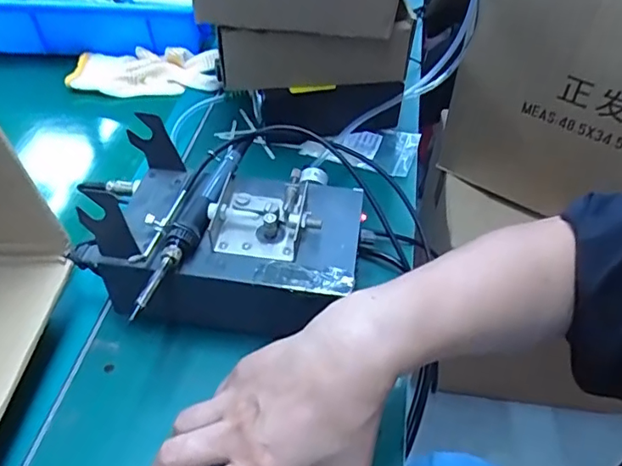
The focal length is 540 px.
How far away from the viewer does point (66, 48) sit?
72.3 centimetres

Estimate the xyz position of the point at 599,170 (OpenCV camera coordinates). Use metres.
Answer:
(0.446, -0.097, 0.832)

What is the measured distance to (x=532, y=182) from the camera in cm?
91.3

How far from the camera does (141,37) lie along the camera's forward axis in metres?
0.71

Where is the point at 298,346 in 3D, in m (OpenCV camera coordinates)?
(-0.007, 0.065, 0.311)

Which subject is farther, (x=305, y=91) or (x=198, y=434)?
(x=305, y=91)

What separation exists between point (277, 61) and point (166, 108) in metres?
0.19

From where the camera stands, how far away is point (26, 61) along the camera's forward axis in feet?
2.24

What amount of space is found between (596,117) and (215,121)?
54.7 cm

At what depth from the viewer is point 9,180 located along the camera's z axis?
0.37m

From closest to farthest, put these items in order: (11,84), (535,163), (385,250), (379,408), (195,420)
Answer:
(379,408), (195,420), (385,250), (11,84), (535,163)

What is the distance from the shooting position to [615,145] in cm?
79.0

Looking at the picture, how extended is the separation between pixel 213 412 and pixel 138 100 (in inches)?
18.69

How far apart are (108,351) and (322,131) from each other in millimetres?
325

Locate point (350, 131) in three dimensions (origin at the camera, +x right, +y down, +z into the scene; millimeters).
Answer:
(44, -116, 614)

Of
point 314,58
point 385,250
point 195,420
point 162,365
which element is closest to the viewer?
point 195,420

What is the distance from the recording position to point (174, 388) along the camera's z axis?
407mm

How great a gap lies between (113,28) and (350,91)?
0.34 meters

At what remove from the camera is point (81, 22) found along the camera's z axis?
0.70 m

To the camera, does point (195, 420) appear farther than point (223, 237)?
No

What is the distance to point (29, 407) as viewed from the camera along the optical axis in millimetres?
399

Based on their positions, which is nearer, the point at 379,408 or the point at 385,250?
the point at 379,408

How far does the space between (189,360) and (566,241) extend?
0.29m
